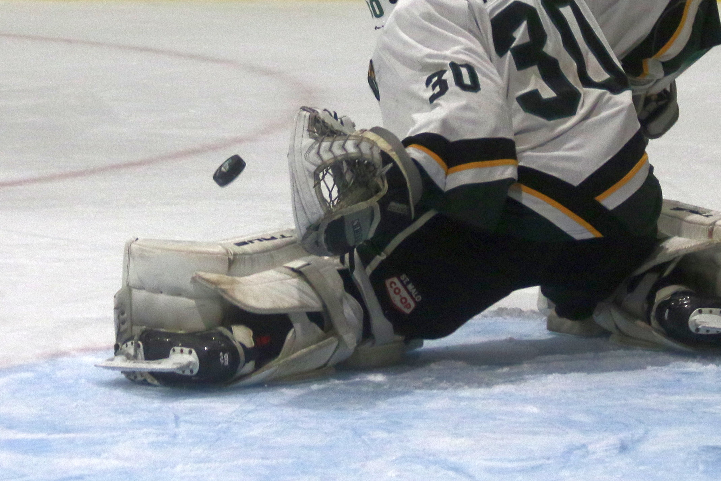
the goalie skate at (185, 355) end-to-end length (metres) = 0.28
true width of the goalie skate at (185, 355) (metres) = 0.09
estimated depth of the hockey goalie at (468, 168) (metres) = 3.73
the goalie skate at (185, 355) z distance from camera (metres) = 3.75
